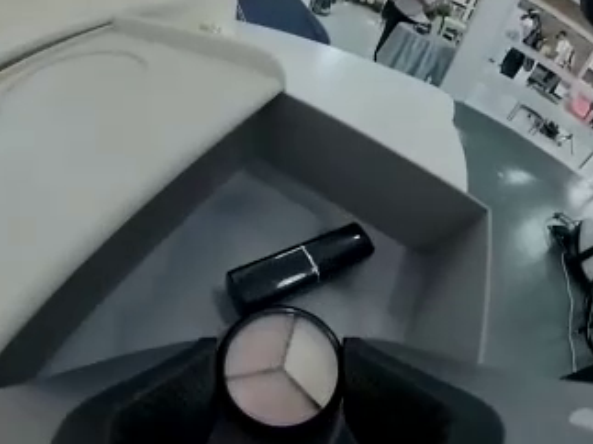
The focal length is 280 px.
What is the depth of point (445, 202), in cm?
14.1
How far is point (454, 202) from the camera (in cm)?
13.8
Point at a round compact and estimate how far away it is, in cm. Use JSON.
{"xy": [278, 362], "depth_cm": 9.4}
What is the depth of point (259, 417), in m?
0.08
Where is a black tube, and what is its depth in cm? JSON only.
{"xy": [300, 265], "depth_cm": 13.1}
